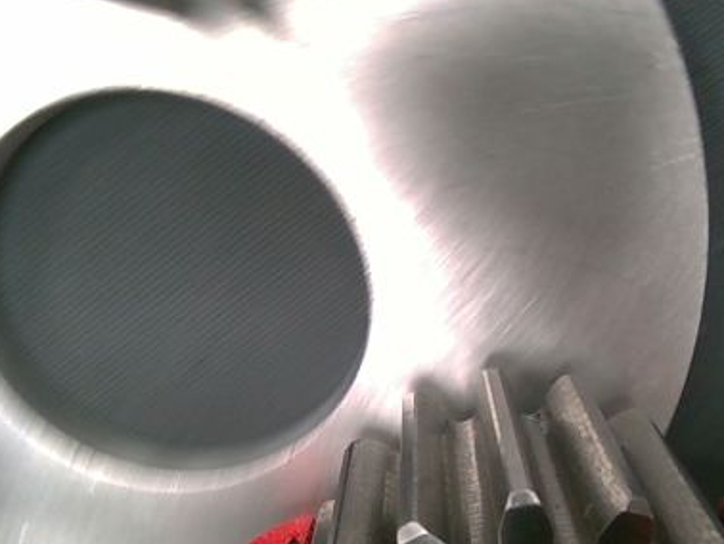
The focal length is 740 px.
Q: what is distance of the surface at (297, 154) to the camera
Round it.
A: 10 cm.
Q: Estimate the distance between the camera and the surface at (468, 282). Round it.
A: 10 cm.
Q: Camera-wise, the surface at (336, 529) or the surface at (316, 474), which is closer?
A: The surface at (336, 529).
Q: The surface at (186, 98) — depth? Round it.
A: 9 cm.
